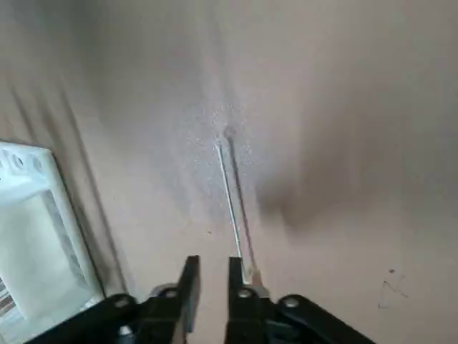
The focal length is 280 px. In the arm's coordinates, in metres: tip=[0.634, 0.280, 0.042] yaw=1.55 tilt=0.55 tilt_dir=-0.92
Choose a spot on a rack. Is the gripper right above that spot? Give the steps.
Rack: pixel (28, 230)
Where the gripper would land: (241, 232)
Gap right in the image ≈ -0.223 m
Gap up in the image ≈ -0.055 m
Image right, in the arm's axes = (cos(yaw), sin(yaw)) = (cos(1.55), sin(1.55)) = (0.021, 1.000)
Image up, in the arm's axes = (-sin(yaw), cos(yaw)) = (-1.000, 0.021)
Move = gap right * image right + gap up * image up = -0.223 * (0.021, 1.000) + (-0.055) * (-1.000, 0.021) = (0.050, -0.224) m
Goal = tip + move = (0.634, 0.280) + (0.050, -0.224) = (0.684, 0.056) m
Distance to move = sqrt(0.050^2 + (-0.224)^2) = 0.230 m
Lined up (within 0.02 m)? 0.230 >= 0.02, so no
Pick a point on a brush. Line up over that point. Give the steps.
Brush: pixel (231, 194)
Where the gripper would land: (241, 232)
Gap right in the image ≈ -0.008 m
Gap up in the image ≈ 0.028 m
Image right, in the arm's axes = (cos(yaw), sin(yaw)) = (cos(1.55), sin(1.55)) = (0.021, 1.000)
Image up, in the arm's axes = (-sin(yaw), cos(yaw)) = (-1.000, 0.021)
Move = gap right * image right + gap up * image up = -0.008 * (0.021, 1.000) + 0.028 * (-1.000, 0.021) = (-0.028, -0.007) m
Goal = tip + move = (0.634, 0.280) + (-0.028, -0.007) = (0.606, 0.273) m
Distance to move = sqrt((-0.028)^2 + (-0.007)^2) = 0.029 m
Lined up before moving (within 0.02 m)? 0.029 >= 0.02, so no
